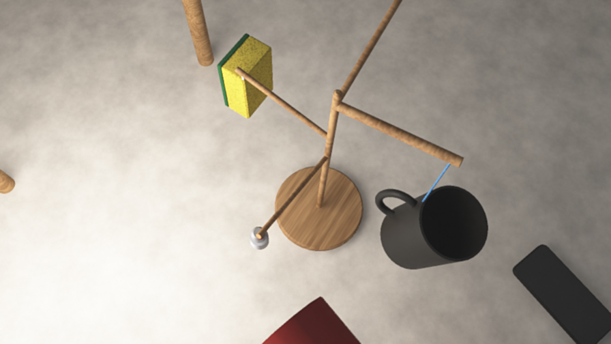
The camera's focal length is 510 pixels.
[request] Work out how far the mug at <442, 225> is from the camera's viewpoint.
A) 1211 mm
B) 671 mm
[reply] B) 671 mm
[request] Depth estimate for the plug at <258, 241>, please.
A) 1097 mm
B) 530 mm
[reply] B) 530 mm
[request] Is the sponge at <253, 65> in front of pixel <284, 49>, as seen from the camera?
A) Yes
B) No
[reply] A) Yes
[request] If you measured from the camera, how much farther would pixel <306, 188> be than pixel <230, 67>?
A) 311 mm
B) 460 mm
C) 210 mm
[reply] C) 210 mm
